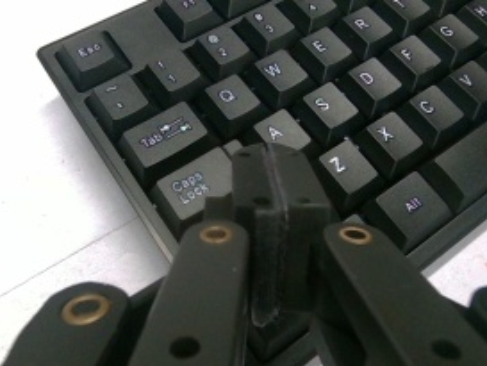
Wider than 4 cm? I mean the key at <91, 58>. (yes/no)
no
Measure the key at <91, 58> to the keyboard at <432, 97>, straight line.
10.9 cm
